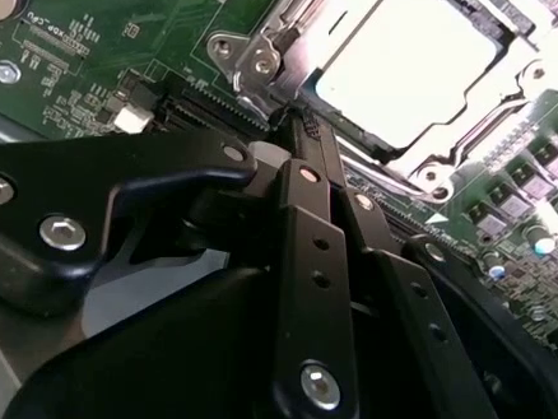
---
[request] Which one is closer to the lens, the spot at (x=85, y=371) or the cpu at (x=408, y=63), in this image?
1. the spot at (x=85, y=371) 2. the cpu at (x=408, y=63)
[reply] 1. the spot at (x=85, y=371)
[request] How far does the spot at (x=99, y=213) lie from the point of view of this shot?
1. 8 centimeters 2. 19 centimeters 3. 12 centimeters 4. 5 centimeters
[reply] 1. 8 centimeters
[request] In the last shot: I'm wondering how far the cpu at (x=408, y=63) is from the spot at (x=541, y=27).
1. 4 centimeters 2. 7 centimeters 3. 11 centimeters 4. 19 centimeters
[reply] 1. 4 centimeters
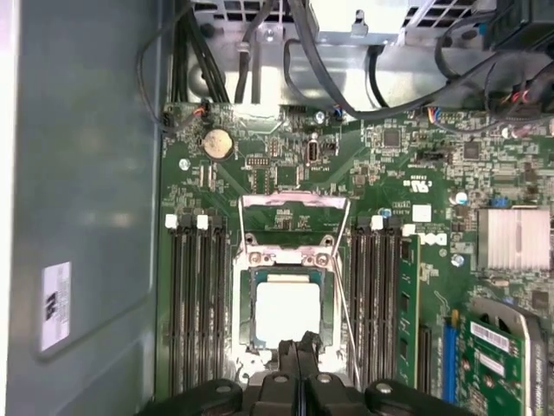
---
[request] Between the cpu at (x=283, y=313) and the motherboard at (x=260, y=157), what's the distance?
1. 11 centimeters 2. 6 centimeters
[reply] 1. 11 centimeters
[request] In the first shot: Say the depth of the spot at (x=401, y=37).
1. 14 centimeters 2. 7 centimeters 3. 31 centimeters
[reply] 1. 14 centimeters
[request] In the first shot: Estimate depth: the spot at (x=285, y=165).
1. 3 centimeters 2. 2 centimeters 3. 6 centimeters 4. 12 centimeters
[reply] 4. 12 centimeters
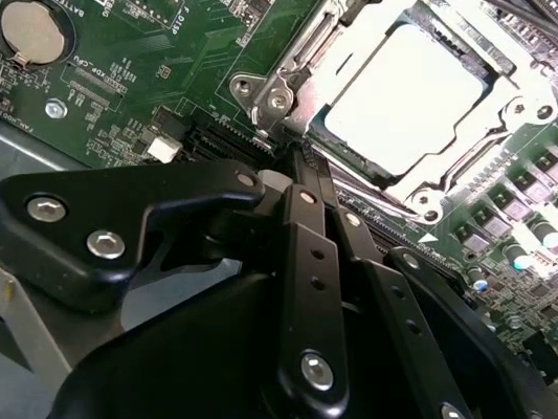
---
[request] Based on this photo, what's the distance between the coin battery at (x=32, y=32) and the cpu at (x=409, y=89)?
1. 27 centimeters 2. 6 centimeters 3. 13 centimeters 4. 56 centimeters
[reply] 3. 13 centimeters
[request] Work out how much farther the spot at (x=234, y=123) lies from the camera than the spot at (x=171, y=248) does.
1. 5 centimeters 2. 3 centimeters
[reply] 1. 5 centimeters
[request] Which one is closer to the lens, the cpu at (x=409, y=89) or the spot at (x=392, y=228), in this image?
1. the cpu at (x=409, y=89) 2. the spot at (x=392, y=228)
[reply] 1. the cpu at (x=409, y=89)
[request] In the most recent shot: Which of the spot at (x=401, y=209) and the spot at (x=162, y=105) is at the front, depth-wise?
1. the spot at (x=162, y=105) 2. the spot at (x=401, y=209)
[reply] 1. the spot at (x=162, y=105)
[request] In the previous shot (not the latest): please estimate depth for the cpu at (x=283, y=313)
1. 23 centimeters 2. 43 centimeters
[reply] 1. 23 centimeters
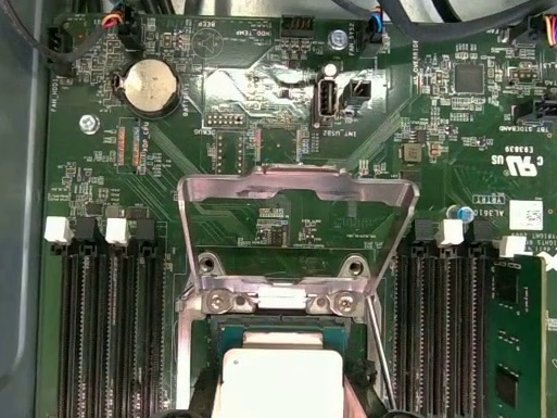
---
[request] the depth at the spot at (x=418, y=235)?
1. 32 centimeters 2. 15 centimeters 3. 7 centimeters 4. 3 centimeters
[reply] 2. 15 centimeters
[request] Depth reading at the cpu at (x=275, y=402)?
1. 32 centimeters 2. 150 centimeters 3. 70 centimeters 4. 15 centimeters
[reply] 4. 15 centimeters
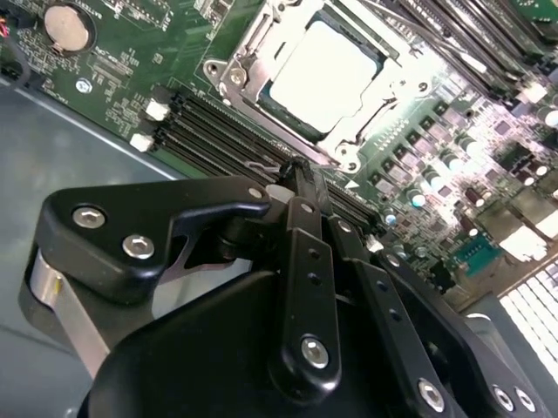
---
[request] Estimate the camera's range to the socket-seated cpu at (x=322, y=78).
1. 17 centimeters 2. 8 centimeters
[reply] 1. 17 centimeters
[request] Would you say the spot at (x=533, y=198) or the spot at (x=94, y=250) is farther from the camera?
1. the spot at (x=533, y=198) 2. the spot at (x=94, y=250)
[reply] 1. the spot at (x=533, y=198)
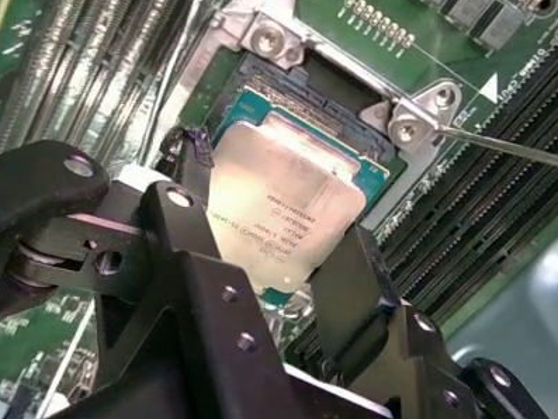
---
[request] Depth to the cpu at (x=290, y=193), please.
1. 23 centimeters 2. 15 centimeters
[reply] 2. 15 centimeters
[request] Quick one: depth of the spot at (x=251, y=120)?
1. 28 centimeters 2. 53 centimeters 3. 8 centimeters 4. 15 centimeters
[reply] 4. 15 centimeters
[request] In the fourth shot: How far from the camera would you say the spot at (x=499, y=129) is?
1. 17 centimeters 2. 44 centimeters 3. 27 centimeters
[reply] 1. 17 centimeters
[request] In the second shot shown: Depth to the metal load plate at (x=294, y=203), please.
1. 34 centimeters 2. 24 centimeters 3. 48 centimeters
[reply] 2. 24 centimeters
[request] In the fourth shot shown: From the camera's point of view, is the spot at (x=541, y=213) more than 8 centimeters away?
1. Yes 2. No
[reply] 1. Yes
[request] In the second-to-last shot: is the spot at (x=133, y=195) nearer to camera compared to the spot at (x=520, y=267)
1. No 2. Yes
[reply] 2. Yes
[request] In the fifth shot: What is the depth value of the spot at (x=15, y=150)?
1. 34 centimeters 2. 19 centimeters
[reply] 2. 19 centimeters
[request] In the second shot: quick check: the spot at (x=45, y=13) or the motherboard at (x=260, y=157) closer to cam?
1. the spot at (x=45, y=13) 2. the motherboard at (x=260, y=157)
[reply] 1. the spot at (x=45, y=13)
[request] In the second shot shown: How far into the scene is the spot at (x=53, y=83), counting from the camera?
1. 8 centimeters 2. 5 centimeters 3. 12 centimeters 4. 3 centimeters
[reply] 3. 12 centimeters
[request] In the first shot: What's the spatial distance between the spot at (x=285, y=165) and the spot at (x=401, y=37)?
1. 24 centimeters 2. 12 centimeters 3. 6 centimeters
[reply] 3. 6 centimeters
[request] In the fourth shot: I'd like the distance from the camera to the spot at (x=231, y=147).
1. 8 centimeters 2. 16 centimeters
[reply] 2. 16 centimeters
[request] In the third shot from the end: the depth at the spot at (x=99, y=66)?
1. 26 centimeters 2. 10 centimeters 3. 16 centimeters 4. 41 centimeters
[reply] 3. 16 centimeters
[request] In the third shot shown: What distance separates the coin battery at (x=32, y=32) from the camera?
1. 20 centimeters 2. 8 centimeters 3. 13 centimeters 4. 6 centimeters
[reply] 3. 13 centimeters
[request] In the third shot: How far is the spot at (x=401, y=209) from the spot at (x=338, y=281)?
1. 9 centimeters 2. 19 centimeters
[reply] 1. 9 centimeters
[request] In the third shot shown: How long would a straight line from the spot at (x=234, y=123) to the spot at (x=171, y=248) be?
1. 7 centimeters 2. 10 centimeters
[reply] 1. 7 centimeters
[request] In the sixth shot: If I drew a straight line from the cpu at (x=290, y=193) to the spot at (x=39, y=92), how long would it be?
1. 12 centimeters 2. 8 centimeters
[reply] 2. 8 centimeters
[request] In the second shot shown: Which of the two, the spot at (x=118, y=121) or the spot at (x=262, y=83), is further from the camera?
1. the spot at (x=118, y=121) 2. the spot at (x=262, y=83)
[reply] 2. the spot at (x=262, y=83)
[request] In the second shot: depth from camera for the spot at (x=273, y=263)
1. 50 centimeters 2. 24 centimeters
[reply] 2. 24 centimeters
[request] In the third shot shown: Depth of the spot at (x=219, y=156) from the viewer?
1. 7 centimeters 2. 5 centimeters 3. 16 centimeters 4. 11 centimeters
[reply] 3. 16 centimeters
